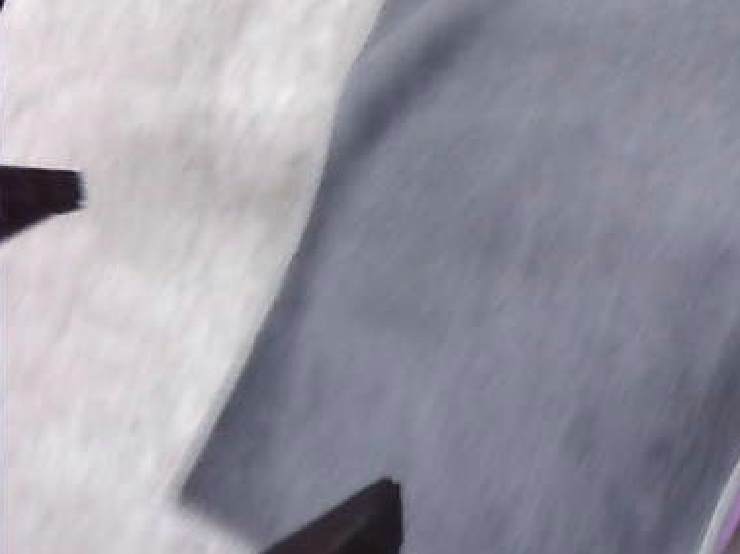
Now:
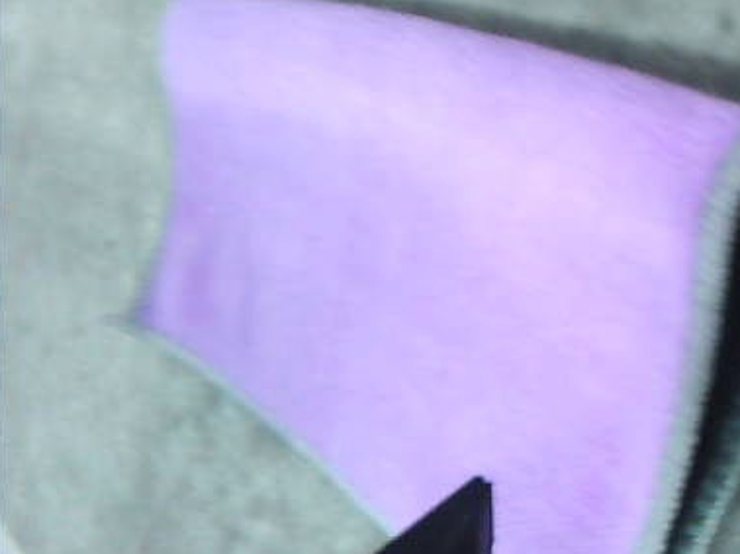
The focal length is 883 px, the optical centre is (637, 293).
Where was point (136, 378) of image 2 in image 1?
out of view
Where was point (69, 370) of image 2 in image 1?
[69, 541]
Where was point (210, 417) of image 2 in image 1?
out of view
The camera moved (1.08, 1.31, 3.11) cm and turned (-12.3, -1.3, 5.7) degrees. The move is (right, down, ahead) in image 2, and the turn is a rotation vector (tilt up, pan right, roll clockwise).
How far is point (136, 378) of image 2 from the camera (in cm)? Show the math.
In image 1: out of view, so can't triangulate
Depth by eye ≈ 34.1 cm
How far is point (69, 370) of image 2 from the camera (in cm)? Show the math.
In image 1: (69, 541)
Lens distortion: small
Without the rotation = (69, 541) rotated by (12.3, 1.3, -5.7) degrees = (136, 394)
Parallax in x = 136 - 69 = 67 px
Pixels from centre = 136 - 637 = -501 px
Depth = (focal length · move right - pixels from centre · move ahead) / parallax = (883 · 1.08 - (-501) · 3.11) / 67 = (953.64 - (-1558.11)) / 67 = 2511.75 / 67 = 37.5 cm
